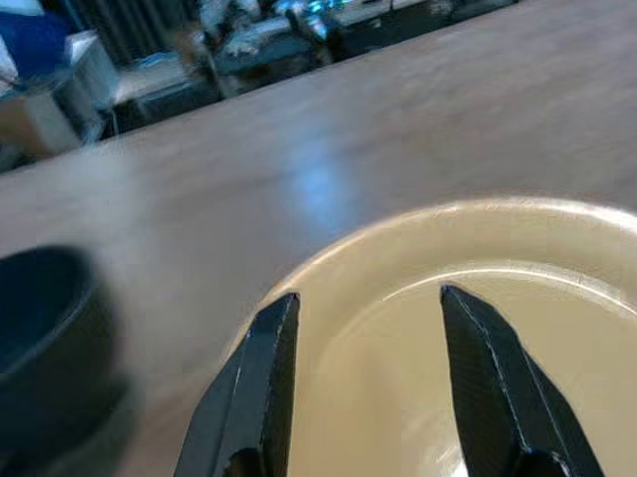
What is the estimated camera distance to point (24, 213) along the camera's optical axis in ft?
1.45

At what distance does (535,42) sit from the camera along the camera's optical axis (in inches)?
17.19

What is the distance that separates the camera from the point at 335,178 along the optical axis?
33.1 cm

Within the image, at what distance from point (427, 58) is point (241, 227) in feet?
0.98

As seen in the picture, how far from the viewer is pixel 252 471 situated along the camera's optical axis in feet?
0.22

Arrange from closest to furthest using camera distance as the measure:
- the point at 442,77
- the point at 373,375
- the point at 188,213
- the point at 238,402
the point at 238,402, the point at 373,375, the point at 188,213, the point at 442,77

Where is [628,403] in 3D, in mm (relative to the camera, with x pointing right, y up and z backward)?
(101, -54, -145)

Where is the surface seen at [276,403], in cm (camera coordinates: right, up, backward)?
(-0.7, -2.8, -7.8)

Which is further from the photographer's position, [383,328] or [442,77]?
[442,77]

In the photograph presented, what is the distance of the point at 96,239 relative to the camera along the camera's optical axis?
1.172 feet

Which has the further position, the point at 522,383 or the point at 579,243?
the point at 579,243

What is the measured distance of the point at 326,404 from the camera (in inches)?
7.02

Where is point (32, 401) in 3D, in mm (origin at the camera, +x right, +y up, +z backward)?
(-101, -58, -166)

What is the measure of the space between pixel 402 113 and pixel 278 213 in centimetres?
15.2

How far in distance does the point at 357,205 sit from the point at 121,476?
19.0cm

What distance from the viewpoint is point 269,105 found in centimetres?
49.7

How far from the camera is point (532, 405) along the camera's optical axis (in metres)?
0.07

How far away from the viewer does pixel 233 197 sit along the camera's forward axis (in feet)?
1.15

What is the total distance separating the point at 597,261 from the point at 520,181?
9.0cm

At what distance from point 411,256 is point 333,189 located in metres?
0.11

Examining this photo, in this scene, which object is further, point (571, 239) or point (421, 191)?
point (421, 191)

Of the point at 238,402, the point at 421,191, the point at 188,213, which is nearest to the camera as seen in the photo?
the point at 238,402

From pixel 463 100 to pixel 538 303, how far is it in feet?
0.79
